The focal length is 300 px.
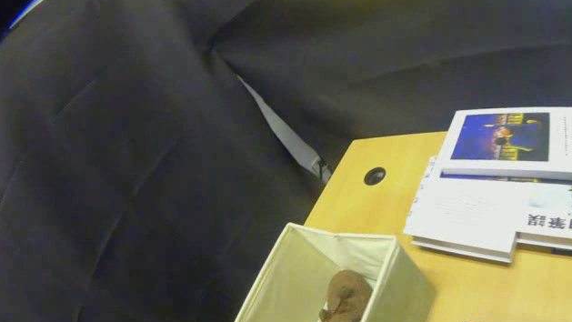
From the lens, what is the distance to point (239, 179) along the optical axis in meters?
1.020

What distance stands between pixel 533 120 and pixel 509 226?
221 millimetres

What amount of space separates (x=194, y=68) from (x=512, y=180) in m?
0.964

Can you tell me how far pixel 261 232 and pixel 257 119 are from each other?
45.5 centimetres

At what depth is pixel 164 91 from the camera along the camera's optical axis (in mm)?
892

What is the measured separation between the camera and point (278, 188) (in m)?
1.093

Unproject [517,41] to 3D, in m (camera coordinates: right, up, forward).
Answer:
(0.396, 0.295, 0.402)

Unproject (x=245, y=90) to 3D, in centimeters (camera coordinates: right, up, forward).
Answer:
(-15.8, 28.7, 104.3)

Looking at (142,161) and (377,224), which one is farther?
(142,161)

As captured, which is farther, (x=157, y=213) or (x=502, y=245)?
(x=157, y=213)

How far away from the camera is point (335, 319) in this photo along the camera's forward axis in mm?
368

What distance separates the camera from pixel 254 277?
998 mm

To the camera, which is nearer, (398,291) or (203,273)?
(398,291)

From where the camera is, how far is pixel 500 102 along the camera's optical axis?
0.516 meters

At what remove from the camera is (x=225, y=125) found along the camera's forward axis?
1.004 metres

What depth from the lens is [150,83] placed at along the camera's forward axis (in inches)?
34.08

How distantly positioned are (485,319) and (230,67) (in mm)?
1069
